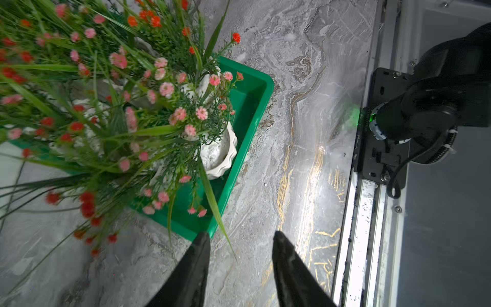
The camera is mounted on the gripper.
Only counting the approach direction, the storage box at 250,106 is forward of the fingertip plane by 24.8 centimeters.
The arm's lateral step to align the jaws with the storage box at 250,106 is 1.4 centimeters right.
To bring the jaws onto the storage box at 250,106 vertically in the wrist view, the gripper should travel 0.6 centimeters up.
